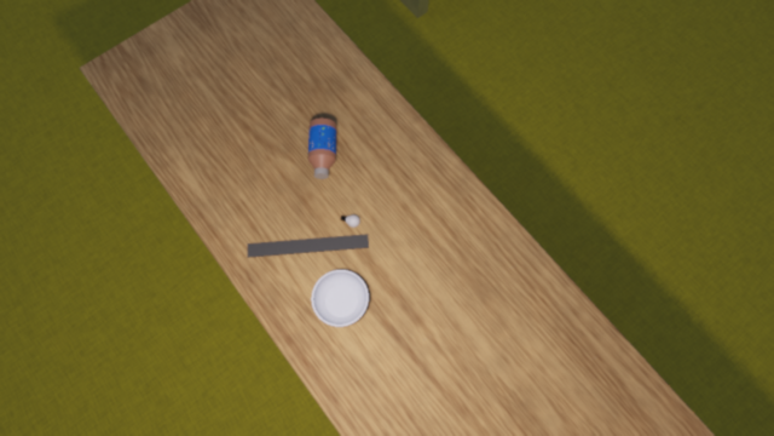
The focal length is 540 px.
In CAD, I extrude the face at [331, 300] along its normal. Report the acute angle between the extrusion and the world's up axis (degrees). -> 2
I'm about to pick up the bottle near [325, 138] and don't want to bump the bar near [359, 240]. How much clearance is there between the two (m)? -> 0.126
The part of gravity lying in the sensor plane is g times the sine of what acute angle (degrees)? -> 19
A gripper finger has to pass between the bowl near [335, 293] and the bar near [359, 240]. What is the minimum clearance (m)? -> 0.058
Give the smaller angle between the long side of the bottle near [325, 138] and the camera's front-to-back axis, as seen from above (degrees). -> 0
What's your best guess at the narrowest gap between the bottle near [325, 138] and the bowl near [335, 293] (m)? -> 0.206
